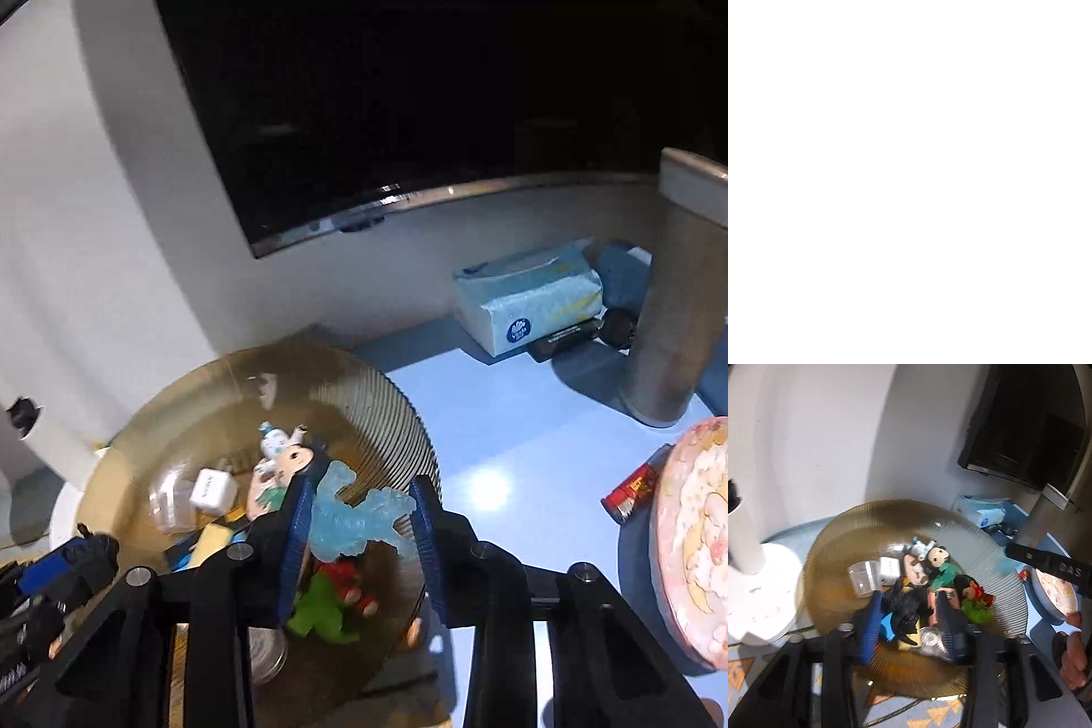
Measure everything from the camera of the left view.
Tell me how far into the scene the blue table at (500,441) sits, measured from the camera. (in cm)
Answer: Approx. 23.9 cm
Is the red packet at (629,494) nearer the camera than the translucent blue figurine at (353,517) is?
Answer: No
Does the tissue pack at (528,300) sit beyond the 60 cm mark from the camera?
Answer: No
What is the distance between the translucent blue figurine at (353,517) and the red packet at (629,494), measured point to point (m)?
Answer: Approx. 0.189 m
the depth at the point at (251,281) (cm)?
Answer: Approx. 28.9 cm
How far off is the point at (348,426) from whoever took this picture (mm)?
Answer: Approx. 272 mm
